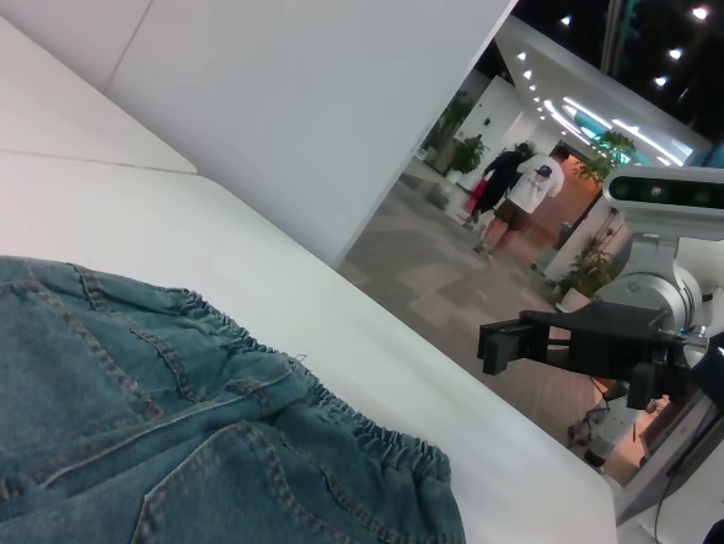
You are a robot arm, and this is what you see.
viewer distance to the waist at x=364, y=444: 49.5 cm.
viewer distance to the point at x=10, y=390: 34.6 cm.
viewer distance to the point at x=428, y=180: 579.2 cm.
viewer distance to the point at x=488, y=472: 62.1 cm.
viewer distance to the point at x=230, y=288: 63.5 cm.
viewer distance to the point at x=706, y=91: 528.4 cm.
